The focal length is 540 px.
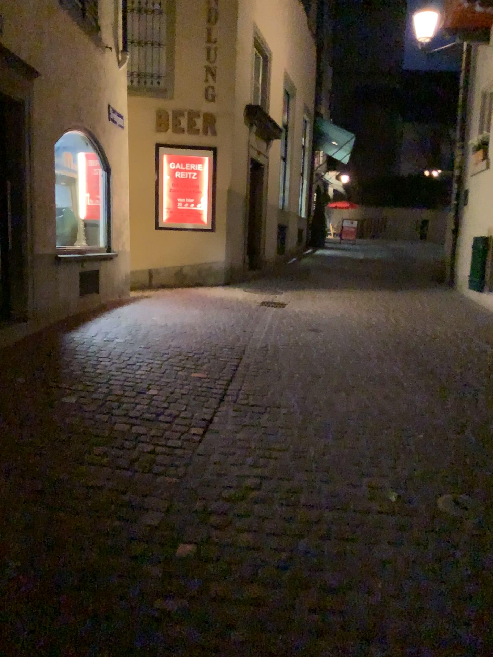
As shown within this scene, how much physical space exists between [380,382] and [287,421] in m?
1.14

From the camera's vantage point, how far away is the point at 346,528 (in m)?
2.27

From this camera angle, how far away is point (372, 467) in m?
2.82

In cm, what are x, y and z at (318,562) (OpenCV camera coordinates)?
(28, 91, 205)

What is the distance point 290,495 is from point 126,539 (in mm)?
781

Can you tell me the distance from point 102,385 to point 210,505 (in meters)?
1.70

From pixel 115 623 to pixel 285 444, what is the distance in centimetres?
154

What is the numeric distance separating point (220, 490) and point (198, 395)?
130 centimetres

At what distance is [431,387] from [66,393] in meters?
2.68

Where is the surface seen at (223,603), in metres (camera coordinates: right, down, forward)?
(-0.07, 0.95, 1.82)

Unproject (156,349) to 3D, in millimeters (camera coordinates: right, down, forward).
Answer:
(-800, 250, 4875)

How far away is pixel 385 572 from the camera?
1990mm

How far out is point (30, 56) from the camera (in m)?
4.66

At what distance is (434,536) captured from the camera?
2.21m

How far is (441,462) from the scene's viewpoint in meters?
2.88

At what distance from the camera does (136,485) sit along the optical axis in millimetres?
2564

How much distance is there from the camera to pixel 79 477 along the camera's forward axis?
254 centimetres

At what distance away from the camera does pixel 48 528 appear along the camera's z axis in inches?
83.8
